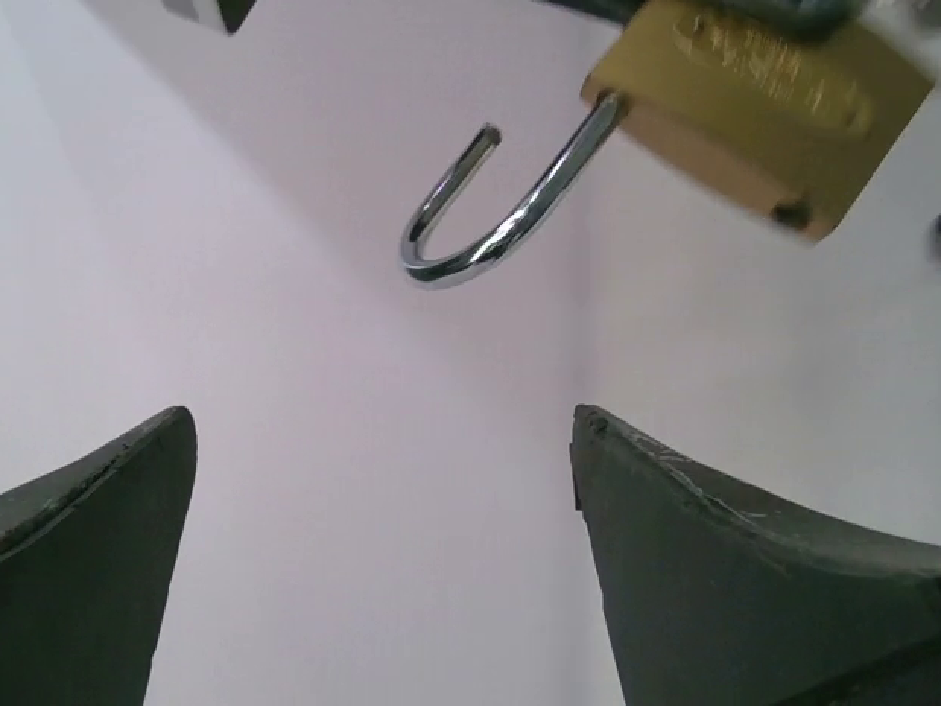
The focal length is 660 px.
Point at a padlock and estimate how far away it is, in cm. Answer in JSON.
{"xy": [769, 113], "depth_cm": 15.4}
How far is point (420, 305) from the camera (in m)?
0.83
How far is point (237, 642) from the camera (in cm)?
72.1
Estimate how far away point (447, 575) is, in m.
0.76
